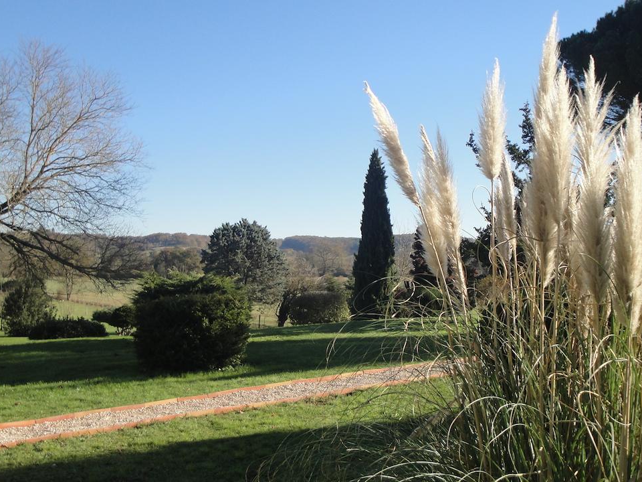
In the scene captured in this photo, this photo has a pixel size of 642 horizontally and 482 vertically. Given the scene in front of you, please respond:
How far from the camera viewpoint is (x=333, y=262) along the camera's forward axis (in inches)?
1510

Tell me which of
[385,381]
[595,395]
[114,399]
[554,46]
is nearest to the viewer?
[595,395]

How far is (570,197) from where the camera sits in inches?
89.5

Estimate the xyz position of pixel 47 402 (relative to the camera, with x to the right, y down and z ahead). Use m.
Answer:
(-3.43, 2.03, 6.98)

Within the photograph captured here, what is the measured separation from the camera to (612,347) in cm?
213

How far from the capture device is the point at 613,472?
1.75m

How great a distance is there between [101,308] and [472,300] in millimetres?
24550

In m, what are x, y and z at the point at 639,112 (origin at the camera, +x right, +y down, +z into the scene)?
(1.28, -0.52, 2.12)

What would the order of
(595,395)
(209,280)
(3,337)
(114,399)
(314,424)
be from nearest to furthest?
1. (595,395)
2. (314,424)
3. (114,399)
4. (209,280)
5. (3,337)

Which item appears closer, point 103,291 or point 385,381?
point 385,381

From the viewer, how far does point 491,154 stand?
7.48 ft

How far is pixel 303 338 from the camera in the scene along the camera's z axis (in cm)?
1309

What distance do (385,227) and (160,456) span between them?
1735cm

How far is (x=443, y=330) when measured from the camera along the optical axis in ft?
8.66

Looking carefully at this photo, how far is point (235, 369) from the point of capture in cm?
898

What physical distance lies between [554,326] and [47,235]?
13.8 metres

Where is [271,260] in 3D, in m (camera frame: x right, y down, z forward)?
(-2.99, 1.21, 33.52)

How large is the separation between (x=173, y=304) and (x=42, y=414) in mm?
2784

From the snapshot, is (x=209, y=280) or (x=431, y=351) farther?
(x=209, y=280)

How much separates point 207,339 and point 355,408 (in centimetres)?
610

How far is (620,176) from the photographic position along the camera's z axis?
1785 millimetres

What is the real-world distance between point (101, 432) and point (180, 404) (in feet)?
4.24

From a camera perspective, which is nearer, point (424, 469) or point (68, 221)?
point (424, 469)
